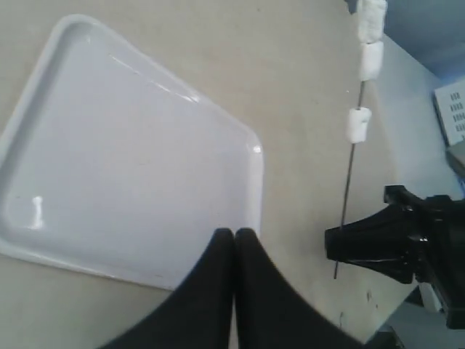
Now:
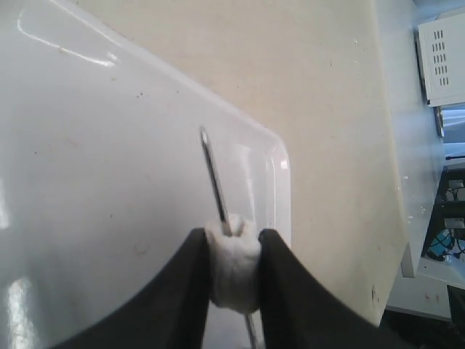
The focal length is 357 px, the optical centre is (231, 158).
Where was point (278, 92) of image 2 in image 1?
[257, 107]
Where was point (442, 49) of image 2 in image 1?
[460, 108]
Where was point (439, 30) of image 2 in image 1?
[455, 93]
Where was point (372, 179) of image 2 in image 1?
[368, 201]
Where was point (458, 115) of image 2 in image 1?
out of view
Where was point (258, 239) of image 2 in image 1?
on the gripper
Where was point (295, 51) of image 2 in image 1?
[275, 84]
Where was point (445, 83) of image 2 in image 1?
out of view
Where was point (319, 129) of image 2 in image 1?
[299, 142]
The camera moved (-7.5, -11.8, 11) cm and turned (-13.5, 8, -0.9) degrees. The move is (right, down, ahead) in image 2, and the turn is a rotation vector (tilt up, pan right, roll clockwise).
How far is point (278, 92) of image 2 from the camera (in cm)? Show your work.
Match in image 1: (257, 107)
Lens distortion: small
Without the rotation = (257, 107) rotated by (13.5, -8, 0.9) degrees = (208, 16)
Disparity in y = 16 − 92 = -76 px
Pixels from centre = 16 − 158 = -142 px
Depth = (focal length × move down − pixels from centre × move ahead) ÷ disparity = (357 × (-11.8) − (-142) × 11) ÷ (-76) = (-4212.6 − (-1562)) ÷ (-76) = -2650.6 ÷ (-76) = 34.9 cm
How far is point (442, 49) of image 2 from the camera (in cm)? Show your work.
Match in image 1: (460, 108)
Lens distortion: small
Without the rotation = (460, 108) rotated by (13.5, -8, 0.9) degrees = (407, 28)
Disparity in x = 407 − 442 = -35 px
Pixels from centre = 407 − 231 = 176 px
Depth = (focal length × move right − pixels from centre × move ahead) ÷ disparity = (357 × (-7.5) − 176 × 11) ÷ (-35) = (-2677.5 − 1936) ÷ (-35) = -4613.5 ÷ (-35) = 131.8 cm
